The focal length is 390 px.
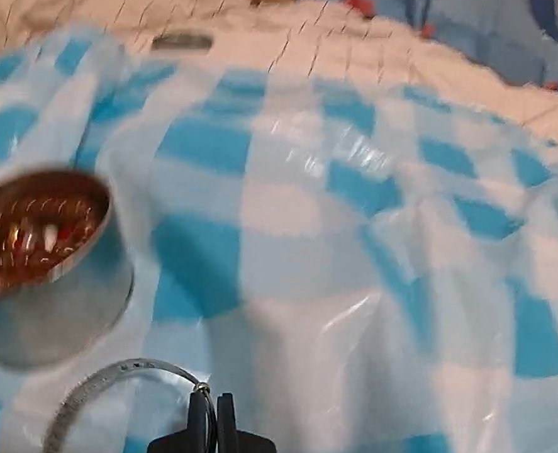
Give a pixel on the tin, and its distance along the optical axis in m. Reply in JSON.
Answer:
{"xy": [59, 323], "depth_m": 0.136}

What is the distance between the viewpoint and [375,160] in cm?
30.6

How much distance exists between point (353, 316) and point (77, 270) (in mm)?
106

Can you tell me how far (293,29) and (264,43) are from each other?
10.9cm

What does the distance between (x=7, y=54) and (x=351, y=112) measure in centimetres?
46.8

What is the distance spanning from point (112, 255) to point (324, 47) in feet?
2.018

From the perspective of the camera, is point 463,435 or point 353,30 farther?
point 353,30

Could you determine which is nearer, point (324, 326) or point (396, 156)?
point (324, 326)

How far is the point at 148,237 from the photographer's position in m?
0.198

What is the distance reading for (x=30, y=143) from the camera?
0.245 metres

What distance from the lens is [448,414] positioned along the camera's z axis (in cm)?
14.5

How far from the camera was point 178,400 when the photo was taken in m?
0.133

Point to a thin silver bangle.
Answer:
(78,400)

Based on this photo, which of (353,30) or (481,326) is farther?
(353,30)

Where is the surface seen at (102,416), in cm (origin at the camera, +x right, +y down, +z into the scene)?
(-6.5, 6.9, 12.0)

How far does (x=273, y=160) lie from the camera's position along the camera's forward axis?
25.9cm

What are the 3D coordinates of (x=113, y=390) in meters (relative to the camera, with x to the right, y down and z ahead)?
(-0.064, 0.063, 0.131)

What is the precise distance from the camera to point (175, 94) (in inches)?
14.60

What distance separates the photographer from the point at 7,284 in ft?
0.467
